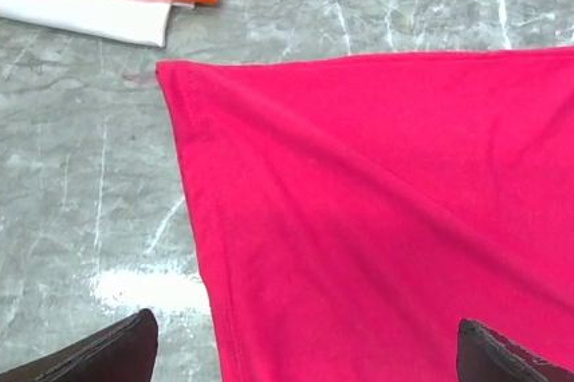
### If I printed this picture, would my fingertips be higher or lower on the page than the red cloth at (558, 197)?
lower

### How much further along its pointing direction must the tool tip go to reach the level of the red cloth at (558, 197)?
around 7.7 inches

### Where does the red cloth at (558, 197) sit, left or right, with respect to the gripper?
right

